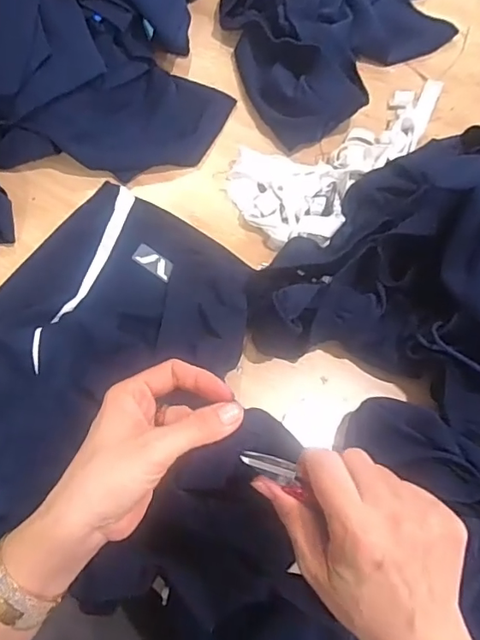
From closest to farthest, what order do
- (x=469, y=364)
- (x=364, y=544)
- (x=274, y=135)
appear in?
(x=364, y=544)
(x=469, y=364)
(x=274, y=135)

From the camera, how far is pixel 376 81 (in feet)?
2.491

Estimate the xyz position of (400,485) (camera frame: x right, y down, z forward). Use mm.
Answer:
(85, 94, 319)

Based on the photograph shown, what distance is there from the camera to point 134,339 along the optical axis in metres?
0.534

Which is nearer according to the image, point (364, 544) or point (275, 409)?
point (364, 544)

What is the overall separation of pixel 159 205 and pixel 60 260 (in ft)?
0.483

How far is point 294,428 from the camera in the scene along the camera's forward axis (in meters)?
0.553

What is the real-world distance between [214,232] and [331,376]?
218 millimetres

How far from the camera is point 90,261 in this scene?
1.882 feet

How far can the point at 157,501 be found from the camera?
403mm

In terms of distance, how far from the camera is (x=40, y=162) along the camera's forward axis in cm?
62.8

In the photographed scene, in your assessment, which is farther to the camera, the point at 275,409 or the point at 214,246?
the point at 214,246

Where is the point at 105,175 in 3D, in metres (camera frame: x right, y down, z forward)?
(-0.180, -0.187, 0.634)

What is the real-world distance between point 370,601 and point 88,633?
28.2 centimetres

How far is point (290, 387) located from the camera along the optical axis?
566 mm

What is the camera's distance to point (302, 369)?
0.577 meters

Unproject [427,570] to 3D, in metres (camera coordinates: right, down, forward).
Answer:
(0.091, 0.131, 0.296)

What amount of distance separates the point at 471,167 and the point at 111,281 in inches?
14.76

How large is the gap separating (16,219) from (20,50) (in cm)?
19.8

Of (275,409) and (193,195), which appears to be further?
(193,195)

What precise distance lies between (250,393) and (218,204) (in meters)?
0.244

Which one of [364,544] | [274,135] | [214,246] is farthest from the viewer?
[274,135]

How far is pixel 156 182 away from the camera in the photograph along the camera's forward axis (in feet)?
2.124
